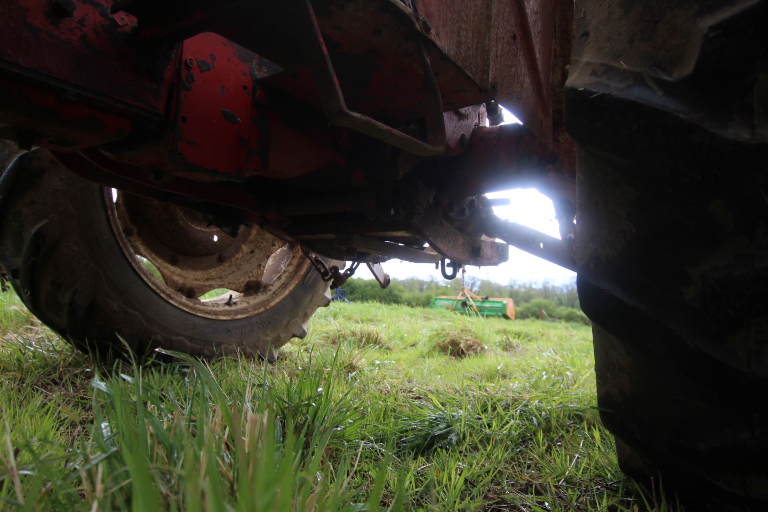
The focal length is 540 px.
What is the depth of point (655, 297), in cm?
91.4
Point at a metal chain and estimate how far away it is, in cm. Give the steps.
Location: (332, 271)
Edges: (304, 253), (349, 278)
Apparent size = √((349 − 304)² + (278 − 253)²) = 51 px
Real size ≈ 17.8 cm
Depth = focal length × real size / apparent size = 540 × 17.8 / 51 = 188.5 cm
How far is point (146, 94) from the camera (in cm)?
92.8
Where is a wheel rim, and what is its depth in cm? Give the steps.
Location: (204, 258)
Edges: (111, 223), (290, 290)
Apparent size = √((290 − 111)² + (290 − 223)²) = 191 px
Real size ≈ 71.1 cm
Depth = focal length × real size / apparent size = 540 × 71.1 / 191 = 201.0 cm
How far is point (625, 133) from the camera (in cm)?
88.0
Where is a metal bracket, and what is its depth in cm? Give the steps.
Location: (459, 242)
Edges: (413, 221), (503, 262)
Apparent size = √((503 − 413)² + (262 − 221)²) = 99 px
Real size ≈ 28.8 cm
Depth = focal length × real size / apparent size = 540 × 28.8 / 99 = 157.1 cm
